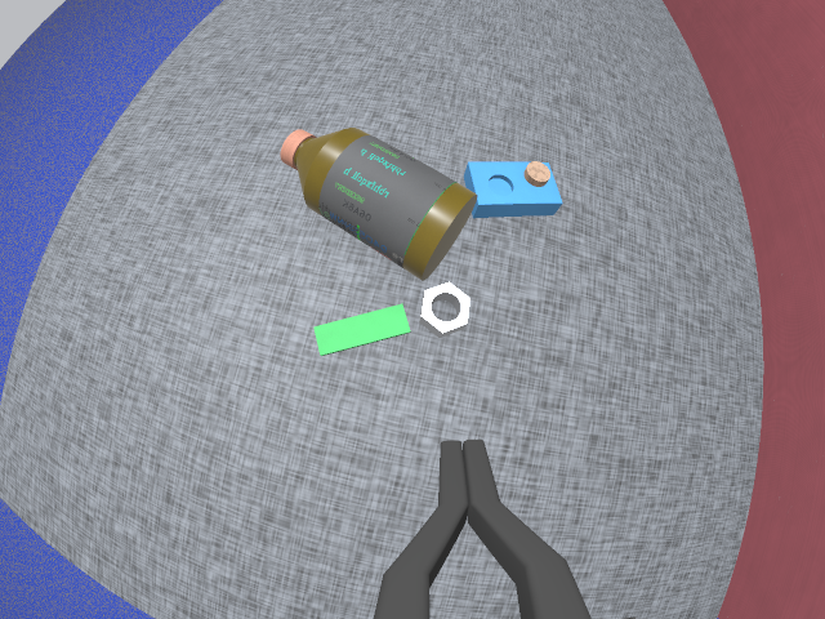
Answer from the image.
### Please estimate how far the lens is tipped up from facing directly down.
about 16 deg

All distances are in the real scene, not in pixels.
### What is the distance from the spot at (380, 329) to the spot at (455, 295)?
about 0.057 meters

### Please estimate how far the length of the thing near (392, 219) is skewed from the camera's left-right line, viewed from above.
about 34 deg

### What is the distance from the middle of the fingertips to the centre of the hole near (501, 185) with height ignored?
about 0.196 meters

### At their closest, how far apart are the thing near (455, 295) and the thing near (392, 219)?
about 0.007 meters

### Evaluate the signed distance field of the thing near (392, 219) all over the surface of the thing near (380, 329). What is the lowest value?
about 0.023 meters

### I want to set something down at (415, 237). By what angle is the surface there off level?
about 46 deg

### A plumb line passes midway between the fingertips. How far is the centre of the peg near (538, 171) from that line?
about 0.219 meters

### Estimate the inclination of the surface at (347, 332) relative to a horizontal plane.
about 0 deg

